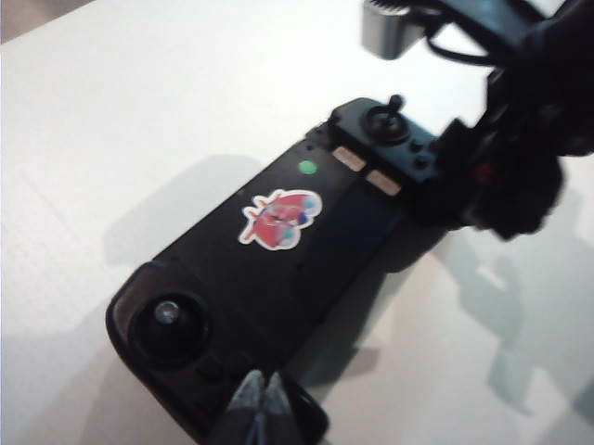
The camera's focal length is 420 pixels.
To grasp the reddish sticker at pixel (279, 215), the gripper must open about 3.4 cm.
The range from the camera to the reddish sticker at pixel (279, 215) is 21.8 cm.
